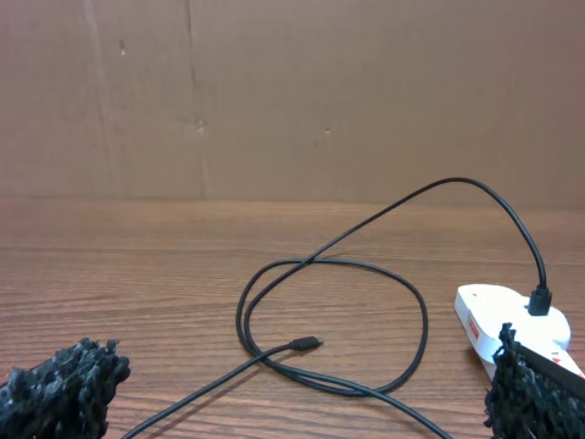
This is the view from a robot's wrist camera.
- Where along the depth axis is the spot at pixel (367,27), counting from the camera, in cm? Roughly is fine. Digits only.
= 53
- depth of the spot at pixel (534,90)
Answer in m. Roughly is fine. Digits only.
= 0.55
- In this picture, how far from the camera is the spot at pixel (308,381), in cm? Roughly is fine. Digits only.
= 32
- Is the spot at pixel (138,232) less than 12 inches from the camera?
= No
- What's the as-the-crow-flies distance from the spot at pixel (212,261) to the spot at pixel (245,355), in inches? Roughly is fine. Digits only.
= 6
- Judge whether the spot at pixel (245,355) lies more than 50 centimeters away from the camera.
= No
